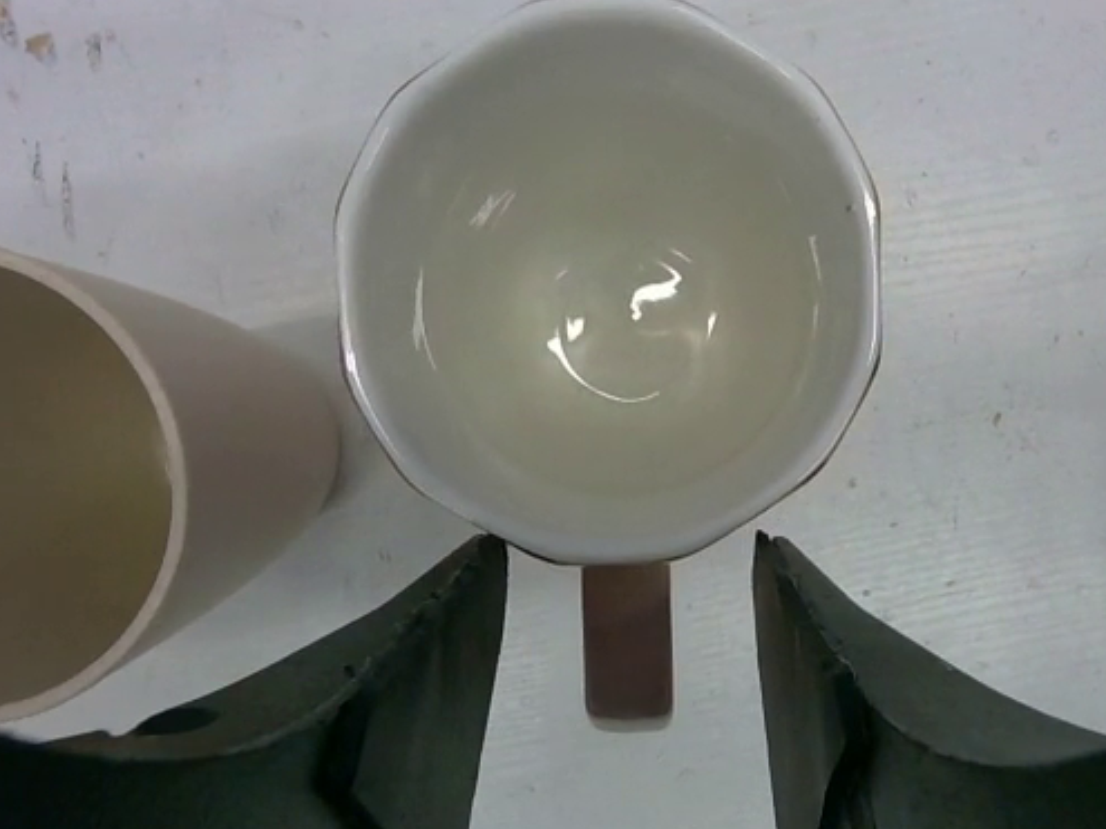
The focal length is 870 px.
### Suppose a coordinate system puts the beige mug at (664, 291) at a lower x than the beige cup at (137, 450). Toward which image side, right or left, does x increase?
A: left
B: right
A

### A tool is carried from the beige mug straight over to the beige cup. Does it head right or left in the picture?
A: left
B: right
A

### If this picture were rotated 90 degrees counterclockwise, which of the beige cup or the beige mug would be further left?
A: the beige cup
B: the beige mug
B

